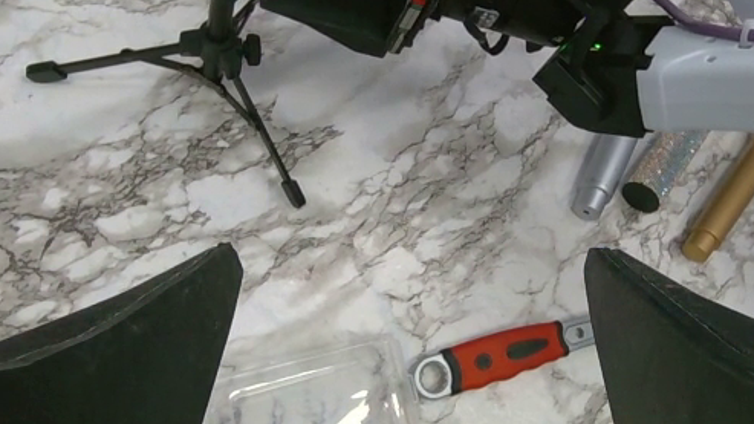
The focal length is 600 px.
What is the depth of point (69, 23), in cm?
42.1
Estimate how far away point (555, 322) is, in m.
0.487
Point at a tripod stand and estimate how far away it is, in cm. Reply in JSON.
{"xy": [214, 43], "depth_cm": 38.5}
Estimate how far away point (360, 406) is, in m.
0.418
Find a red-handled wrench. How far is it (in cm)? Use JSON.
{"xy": [490, 358], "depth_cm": 45.0}
